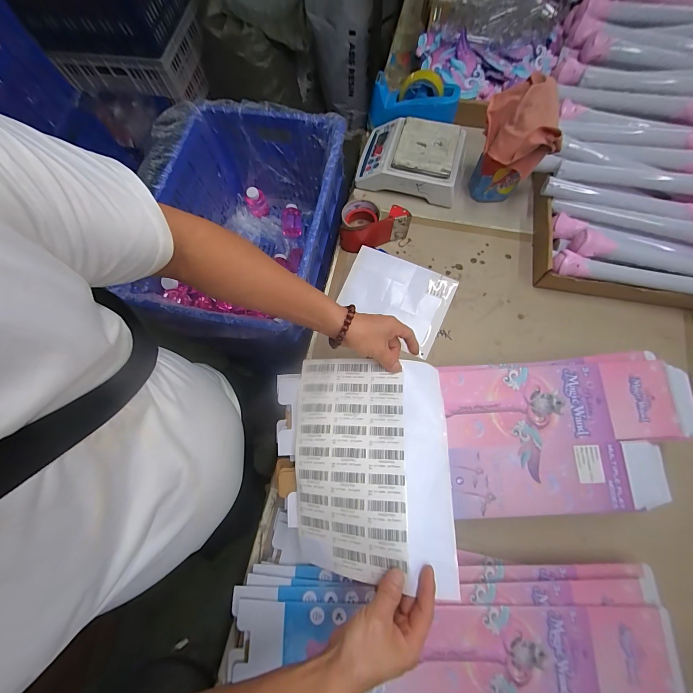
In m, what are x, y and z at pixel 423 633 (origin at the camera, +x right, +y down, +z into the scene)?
(0.076, 0.283, 0.291)

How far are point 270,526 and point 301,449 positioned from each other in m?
0.190

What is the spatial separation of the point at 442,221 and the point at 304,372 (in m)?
0.485

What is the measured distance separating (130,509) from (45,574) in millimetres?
69

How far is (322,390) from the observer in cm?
43.0

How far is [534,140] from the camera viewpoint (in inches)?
20.03

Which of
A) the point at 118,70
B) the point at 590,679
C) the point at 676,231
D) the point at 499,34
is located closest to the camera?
the point at 590,679

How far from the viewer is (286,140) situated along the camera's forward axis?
70.1 cm

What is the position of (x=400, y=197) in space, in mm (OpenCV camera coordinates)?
(125, -347, 687)

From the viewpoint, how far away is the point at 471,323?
0.597 metres

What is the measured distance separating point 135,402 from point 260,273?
7.30 inches

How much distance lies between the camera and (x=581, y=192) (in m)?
0.591

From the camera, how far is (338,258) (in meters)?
0.653

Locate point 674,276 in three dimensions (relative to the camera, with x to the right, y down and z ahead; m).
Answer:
(0.590, -0.126, 0.532)

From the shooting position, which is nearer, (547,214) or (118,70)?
(547,214)

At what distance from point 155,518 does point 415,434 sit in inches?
11.77

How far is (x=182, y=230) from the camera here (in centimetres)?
31.9

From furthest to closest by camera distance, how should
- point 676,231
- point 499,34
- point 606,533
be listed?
1. point 499,34
2. point 676,231
3. point 606,533

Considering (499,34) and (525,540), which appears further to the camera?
(499,34)

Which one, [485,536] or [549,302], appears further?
[549,302]

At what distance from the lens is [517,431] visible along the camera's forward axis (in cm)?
42.2

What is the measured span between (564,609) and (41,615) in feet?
1.867

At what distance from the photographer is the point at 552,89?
47.5cm
